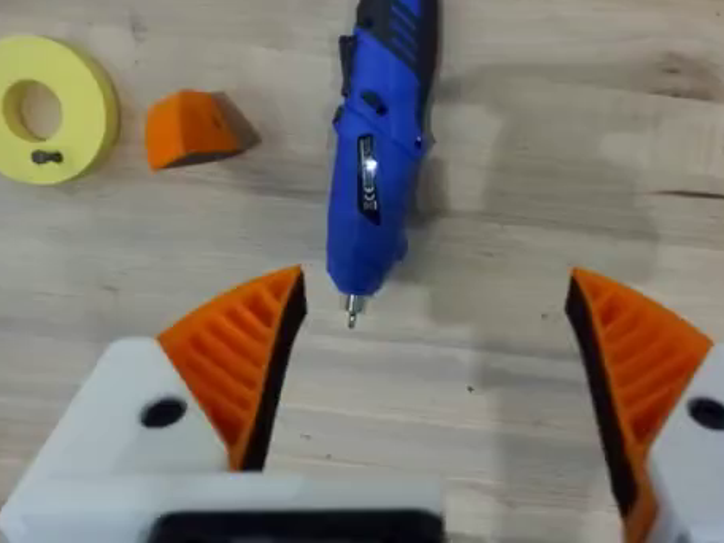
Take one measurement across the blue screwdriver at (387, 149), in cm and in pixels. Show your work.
Real size: about 5.2 cm
Endpoints: (337, 146), (425, 152)
Size in the image = sqrt((425 - 337)^2 + (152 - 146)^2) = 88 px
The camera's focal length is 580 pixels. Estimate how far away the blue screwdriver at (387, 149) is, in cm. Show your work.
Distance from the camera = focal length * real size / size in the image = 580 * 5.2 / 88 = 34.3 cm
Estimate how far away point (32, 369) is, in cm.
40.0
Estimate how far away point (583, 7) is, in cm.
35.0
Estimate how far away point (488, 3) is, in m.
0.350
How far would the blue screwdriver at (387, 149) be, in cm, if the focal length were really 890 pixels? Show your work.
Distance from the camera = focal length * real size / size in the image = 890 * 5.2 / 88 = 52.6 cm
